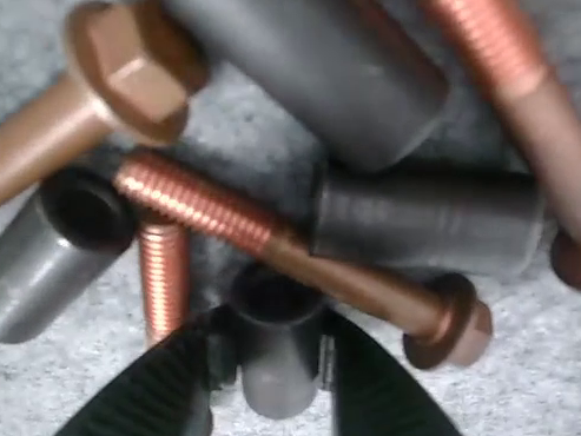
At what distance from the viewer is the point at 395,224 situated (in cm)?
7.9

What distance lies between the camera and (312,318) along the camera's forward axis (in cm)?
9.8

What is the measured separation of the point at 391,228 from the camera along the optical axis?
8.0 centimetres

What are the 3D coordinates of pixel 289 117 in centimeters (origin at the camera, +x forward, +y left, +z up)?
(8.5, 0.0, 1.6)

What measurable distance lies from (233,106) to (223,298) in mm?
45

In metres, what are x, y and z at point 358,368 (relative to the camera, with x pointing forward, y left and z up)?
(0.103, -0.013, -0.030)

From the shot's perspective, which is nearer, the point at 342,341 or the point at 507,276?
the point at 507,276

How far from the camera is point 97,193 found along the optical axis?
0.090 meters

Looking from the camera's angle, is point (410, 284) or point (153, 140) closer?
point (153, 140)

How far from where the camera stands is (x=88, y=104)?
0.233 ft

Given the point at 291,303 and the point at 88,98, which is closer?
the point at 88,98

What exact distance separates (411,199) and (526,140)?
1.8 cm

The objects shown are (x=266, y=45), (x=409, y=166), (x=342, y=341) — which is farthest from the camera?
(x=342, y=341)

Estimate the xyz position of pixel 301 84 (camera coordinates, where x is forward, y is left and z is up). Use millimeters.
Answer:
(64, -1, 16)

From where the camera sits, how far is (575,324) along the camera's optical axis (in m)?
0.118

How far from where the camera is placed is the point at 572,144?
0.252 feet

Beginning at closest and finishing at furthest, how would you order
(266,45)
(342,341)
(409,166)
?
(266,45)
(409,166)
(342,341)

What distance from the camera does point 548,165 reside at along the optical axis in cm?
7.8

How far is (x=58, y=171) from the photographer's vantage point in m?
0.087

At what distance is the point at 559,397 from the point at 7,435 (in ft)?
0.512

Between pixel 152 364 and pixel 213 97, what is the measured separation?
0.168 ft

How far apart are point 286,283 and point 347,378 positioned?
0.071 ft
